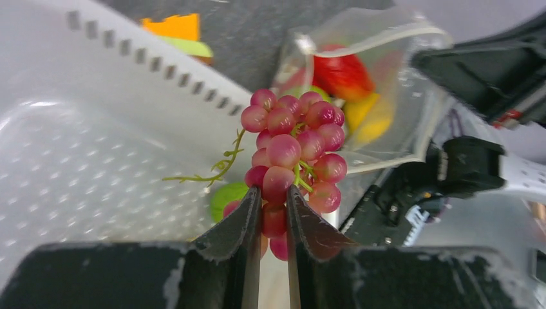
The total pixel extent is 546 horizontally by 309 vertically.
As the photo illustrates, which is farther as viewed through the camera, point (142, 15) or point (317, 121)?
point (142, 15)

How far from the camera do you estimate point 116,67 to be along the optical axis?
236mm

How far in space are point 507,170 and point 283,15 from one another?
410 millimetres

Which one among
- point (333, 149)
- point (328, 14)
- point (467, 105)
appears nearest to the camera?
point (333, 149)

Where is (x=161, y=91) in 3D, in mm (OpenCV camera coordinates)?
(-104, -58, 250)

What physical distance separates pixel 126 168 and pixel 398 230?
17.13 inches

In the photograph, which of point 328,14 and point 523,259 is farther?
point 523,259

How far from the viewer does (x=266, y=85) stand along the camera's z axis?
417mm

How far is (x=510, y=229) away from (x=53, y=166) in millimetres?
866

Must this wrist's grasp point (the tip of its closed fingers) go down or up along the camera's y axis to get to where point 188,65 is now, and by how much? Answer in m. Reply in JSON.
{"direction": "up", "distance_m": 0.088}

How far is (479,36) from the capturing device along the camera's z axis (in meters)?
0.563

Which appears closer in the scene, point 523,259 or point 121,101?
point 121,101

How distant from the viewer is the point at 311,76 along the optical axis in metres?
0.272

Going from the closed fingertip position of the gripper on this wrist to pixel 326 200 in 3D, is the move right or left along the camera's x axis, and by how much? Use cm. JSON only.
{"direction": "right", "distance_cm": 2.9}

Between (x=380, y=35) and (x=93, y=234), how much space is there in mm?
342

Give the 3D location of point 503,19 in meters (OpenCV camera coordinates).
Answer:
(0.429, -0.257, 0.523)

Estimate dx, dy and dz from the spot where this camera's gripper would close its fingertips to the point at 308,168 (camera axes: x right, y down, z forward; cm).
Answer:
(1.9, -1.1, 0.9)

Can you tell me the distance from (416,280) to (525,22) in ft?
1.012

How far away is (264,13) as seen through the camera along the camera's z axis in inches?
17.19

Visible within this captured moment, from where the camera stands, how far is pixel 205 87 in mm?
225

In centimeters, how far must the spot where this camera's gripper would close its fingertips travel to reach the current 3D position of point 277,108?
5.3

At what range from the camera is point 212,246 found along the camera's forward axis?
0.072 meters

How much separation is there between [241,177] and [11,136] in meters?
0.236

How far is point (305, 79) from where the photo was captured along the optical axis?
10.70 inches

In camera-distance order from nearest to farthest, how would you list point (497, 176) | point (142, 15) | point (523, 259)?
point (142, 15)
point (497, 176)
point (523, 259)

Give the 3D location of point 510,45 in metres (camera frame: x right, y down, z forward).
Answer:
(0.182, -0.085, 0.214)

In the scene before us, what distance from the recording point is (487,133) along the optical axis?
65.9 cm
